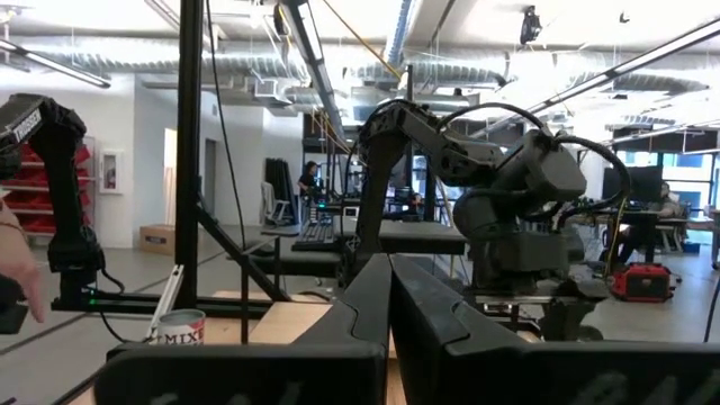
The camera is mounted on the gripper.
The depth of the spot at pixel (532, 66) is 479.3 cm.
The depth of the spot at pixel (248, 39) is 491.4 cm.
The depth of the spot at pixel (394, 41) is 425.0 cm.
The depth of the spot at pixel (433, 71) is 509.4 cm.
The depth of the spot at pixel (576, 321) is 35.5 cm.
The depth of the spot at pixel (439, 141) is 48.2 cm.
